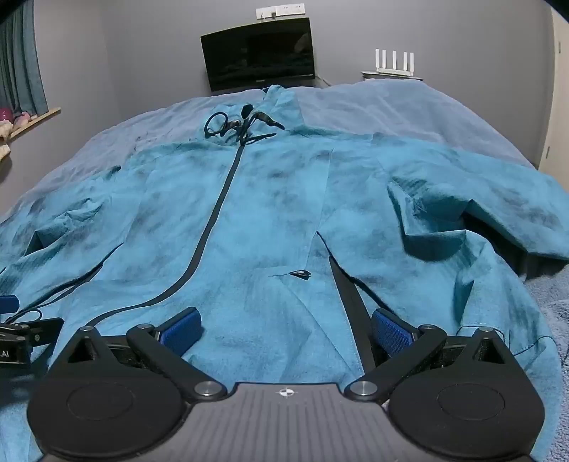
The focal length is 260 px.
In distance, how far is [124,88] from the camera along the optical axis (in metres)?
1.785

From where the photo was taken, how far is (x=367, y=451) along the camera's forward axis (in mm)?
40

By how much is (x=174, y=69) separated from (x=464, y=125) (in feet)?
6.948

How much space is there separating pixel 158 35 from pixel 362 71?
5.438ft

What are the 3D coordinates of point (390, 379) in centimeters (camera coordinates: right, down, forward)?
(2.7, 3.6, 6.2)

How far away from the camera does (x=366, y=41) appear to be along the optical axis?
1.409 meters

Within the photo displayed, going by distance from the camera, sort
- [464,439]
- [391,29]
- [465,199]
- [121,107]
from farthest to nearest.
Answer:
[121,107]
[391,29]
[465,199]
[464,439]

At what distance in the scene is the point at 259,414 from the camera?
5.1cm

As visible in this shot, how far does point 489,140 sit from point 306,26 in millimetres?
1505

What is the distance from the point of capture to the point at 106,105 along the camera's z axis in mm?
1768

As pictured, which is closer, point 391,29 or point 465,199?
point 465,199

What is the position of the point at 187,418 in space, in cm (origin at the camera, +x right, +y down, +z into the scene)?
(-2.2, 3.8, 4.7)

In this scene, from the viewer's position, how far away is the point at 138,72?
1.687 m

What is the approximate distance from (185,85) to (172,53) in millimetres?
318

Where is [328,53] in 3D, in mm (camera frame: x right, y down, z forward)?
(285, -1360, 1515)

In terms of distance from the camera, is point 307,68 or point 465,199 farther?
point 307,68

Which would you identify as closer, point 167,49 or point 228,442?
point 228,442

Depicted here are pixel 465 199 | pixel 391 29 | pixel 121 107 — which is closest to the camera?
pixel 465 199

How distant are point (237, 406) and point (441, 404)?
0.158 ft

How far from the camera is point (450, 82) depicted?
4.797 ft

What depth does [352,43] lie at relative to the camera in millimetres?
1439

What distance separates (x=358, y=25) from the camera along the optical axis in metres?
1.342

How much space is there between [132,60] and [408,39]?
222.0 centimetres
